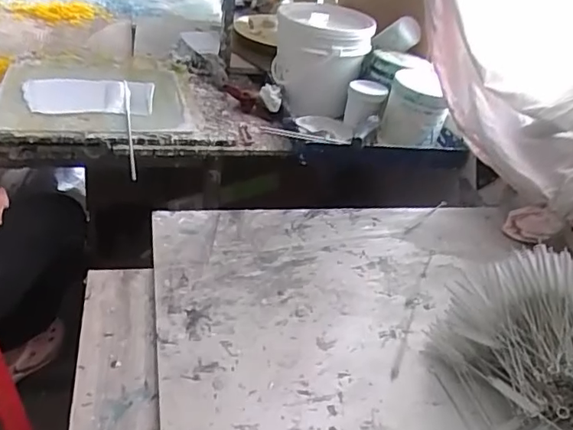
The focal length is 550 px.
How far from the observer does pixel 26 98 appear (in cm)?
94.9

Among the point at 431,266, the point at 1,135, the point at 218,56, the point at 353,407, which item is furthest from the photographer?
the point at 218,56

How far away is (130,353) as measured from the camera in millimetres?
562

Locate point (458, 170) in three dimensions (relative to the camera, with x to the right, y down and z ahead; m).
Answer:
(0.313, -0.082, 0.999)

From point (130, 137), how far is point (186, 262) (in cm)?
32.2

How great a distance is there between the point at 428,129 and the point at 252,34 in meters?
0.560

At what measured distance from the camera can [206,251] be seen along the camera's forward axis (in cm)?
69.2

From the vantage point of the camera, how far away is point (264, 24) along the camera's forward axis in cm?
129.5

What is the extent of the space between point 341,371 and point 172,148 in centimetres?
52.7

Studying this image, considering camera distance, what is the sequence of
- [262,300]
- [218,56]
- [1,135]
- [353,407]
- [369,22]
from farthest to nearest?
[218,56] > [369,22] > [1,135] > [262,300] > [353,407]

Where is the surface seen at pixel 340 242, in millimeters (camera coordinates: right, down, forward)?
(73, 38, 744)

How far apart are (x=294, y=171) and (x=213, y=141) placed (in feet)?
0.725

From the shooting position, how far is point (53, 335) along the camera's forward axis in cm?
127.0

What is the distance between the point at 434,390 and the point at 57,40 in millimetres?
1147

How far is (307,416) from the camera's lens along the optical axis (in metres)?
0.516

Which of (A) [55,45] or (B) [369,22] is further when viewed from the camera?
(A) [55,45]

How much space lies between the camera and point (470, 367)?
0.565 meters

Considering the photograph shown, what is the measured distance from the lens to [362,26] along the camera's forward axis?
3.282ft

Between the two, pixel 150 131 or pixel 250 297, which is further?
pixel 150 131

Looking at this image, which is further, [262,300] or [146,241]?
[146,241]

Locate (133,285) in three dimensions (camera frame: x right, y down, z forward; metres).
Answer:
(-0.180, 0.082, 0.639)

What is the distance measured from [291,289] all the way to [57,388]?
870 mm

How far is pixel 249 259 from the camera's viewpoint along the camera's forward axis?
69.1cm
